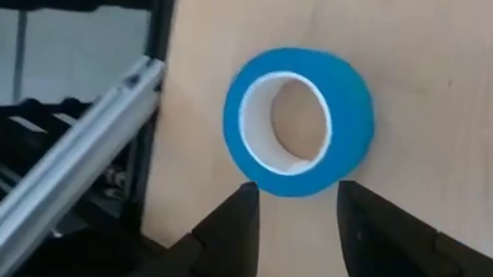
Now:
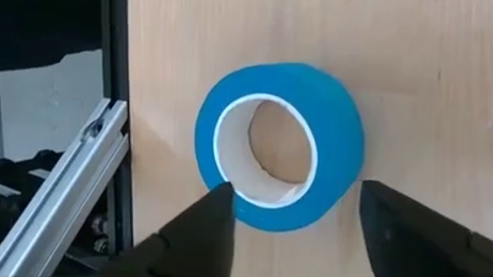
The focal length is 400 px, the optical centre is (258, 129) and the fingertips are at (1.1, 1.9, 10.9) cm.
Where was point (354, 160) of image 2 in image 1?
[361, 146]
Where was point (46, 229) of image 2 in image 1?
[69, 172]
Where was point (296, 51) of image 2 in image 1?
[329, 40]
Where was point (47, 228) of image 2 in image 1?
[70, 171]
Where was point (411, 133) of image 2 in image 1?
[416, 130]
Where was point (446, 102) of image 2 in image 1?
[452, 108]
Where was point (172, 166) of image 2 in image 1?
[198, 128]
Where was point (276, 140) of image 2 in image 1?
[295, 117]
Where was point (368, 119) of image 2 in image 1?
[381, 112]
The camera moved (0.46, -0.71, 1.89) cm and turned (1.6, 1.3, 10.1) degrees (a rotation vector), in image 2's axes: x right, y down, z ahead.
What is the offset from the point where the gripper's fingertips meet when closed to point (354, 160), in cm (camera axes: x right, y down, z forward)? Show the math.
In image 1: (361, 146)
Lens distortion: small
Without the rotation = (361, 146) rotated by (-1.6, -1.3, -10.1) degrees = (354, 140)
Disparity in y = 140 - 160 = -20 px
Pixels from centre = 140 - 129 = 11 px
Depth = (focal length * move down - pixels from centre * move ahead) / disparity = (400 * (-0.71) - 11 * 1.89) / (-20) = (-284 - 20.79) / (-20) = -304.79 / (-20) = 15.2 cm
Right of the camera = (x - centre x) * depth / focal length = (354 - 258) * 15.2 / 400 = 3.6 cm
Down from the camera = (y - centre y) * depth / focal length = (160 - 129) * 15.2 / 400 = 1.2 cm
From the fingertips = (right, down, depth) - fingertips = (3.6, 1.2, 15.2) - (1.1, 1.9, 10.9) = (2.5, -0.7, 4.3) cm
Between the fingers? no
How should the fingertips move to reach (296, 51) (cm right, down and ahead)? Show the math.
In image 1: (329, 40)
Lens distortion: small
Without the rotation = (329, 40) rotated by (-1.6, -1.3, -10.1) degrees = (304, 42)
Disparity in y = 42 - 51 = -9 px, too small to triangulate
Estimated depth ≈ 15.7 cm
Right of the camera = (x - centre x) * depth / focal length = (296 - 258) * 15.7 / 400 = 1.5 cm
Down from the camera = (y - centre y) * depth / focal length = (51 - 129) * 15.7 / 400 = -3.1 cm
From the fingertips = (right, down, depth) - fingertips = (1.5, -3.1, 15.7) - (1.1, 1.9, 10.9) = (0.4, -5.0, 4.8) cm
Between the fingers? no
